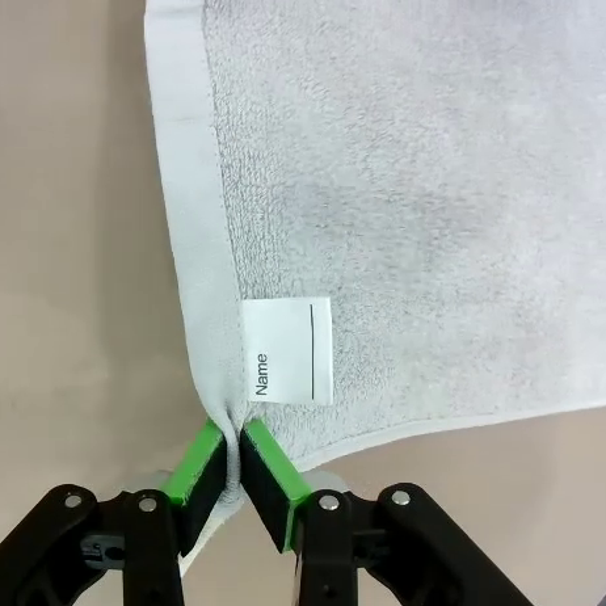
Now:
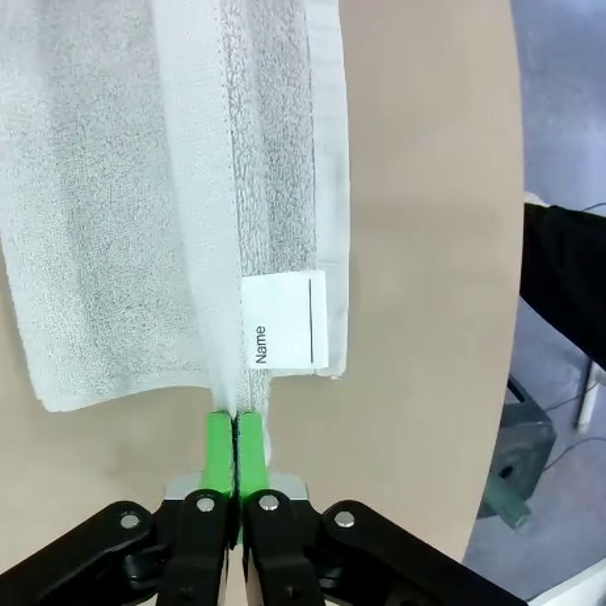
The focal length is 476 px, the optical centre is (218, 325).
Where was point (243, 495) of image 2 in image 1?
on the gripper
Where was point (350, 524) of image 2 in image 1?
on the gripper
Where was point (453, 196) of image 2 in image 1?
out of view
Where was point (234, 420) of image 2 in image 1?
on the gripper
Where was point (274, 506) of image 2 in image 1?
on the gripper
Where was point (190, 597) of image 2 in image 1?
on the gripper
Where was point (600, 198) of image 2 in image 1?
out of view
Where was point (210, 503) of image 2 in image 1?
on the gripper
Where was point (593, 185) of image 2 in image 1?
out of view
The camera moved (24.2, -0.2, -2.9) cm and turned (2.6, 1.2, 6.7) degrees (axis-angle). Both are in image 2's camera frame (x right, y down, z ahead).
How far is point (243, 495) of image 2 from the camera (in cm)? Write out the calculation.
In image 1: it moves with the camera, so can't triangulate
Depth ≈ 11.2 cm
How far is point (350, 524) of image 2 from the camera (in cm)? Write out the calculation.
In image 1: it moves with the camera, so can't triangulate
Depth ≈ 9.2 cm
